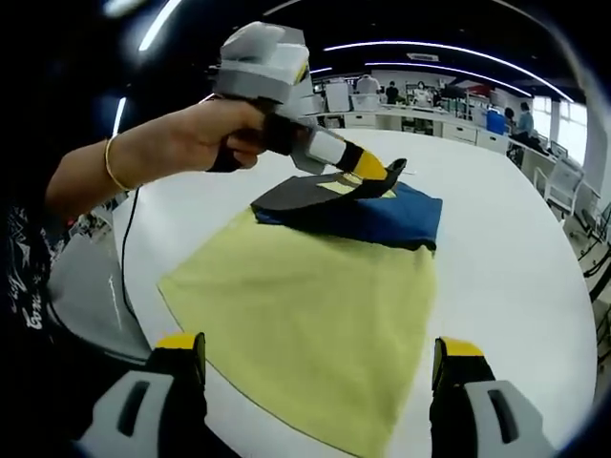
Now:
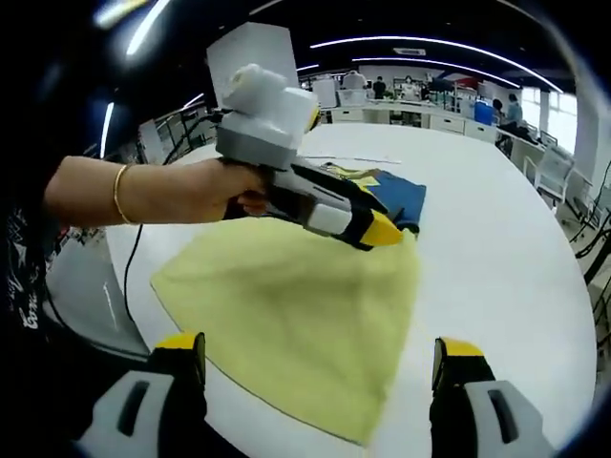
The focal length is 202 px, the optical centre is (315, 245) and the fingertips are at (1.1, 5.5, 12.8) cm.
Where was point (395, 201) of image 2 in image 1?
[412, 215]
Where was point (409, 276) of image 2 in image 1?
[424, 294]
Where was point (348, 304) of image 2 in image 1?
[361, 317]
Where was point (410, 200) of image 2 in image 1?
[427, 214]
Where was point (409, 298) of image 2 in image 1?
[423, 316]
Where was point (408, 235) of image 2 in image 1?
[425, 252]
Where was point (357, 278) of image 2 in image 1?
[371, 291]
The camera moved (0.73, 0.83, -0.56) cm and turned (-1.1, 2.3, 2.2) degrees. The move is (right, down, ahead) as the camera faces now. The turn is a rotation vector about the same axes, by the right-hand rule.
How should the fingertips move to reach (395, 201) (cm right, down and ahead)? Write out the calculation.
Same point in image 1: (412, 215)
Lens distortion: small
Without the rotation = (412, 215) rotated by (1.1, -2.3, -2.2) degrees = (401, 208)
Disparity in y = 208 - 201 = 7 px, too small to triangulate
Depth by eye ≈ 29.4 cm
Right of the camera ≈ 12.6 cm
Down from the camera ≈ -6.9 cm
From the fingertips = (right, down, depth) - fingertips = (12.6, -6.9, 29.4) - (1.1, 5.5, 12.8) = (11.5, -12.4, 16.6) cm
Would the fingertips close on that exact spot? no
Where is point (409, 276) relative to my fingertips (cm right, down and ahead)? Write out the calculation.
Same point in image 1: (424, 294)
Lens distortion: too large to triangulate
Depth by eye ≈ 19.5 cm
Right of the camera ≈ 9.9 cm
Down from the camera ≈ 3.3 cm
From the fingertips = (right, down, depth) - fingertips = (9.9, 3.3, 19.5) - (1.1, 5.5, 12.8) = (8.8, -2.2, 6.7) cm
Would the fingertips close on that exact spot? no
